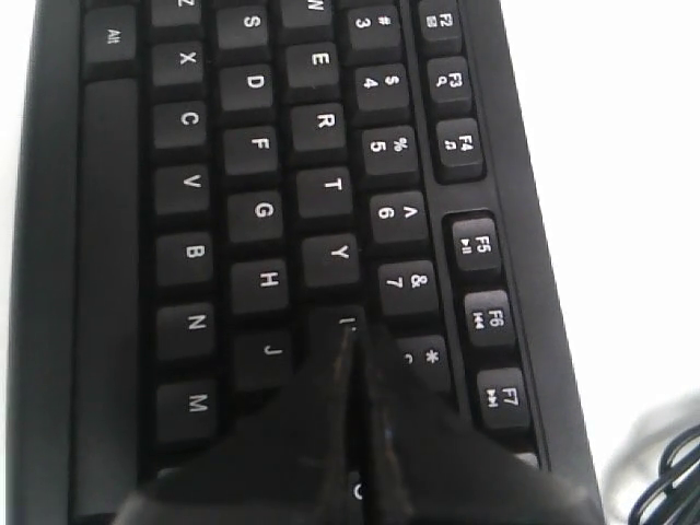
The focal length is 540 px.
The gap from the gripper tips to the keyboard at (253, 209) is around 2.2 inches.
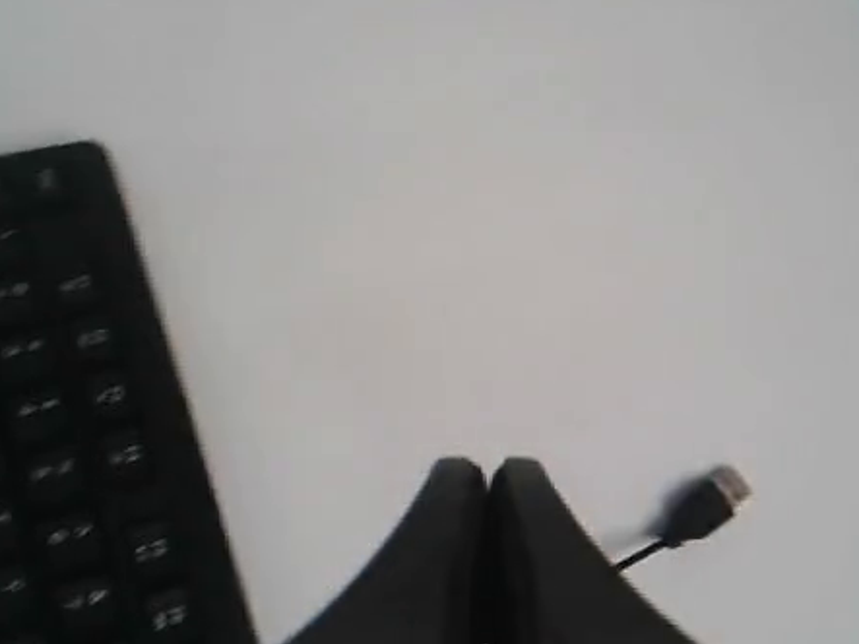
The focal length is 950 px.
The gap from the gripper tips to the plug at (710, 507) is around 8.9 inches.
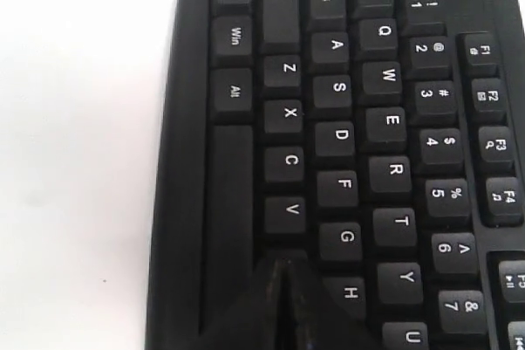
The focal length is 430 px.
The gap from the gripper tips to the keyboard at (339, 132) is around 2.8 inches.
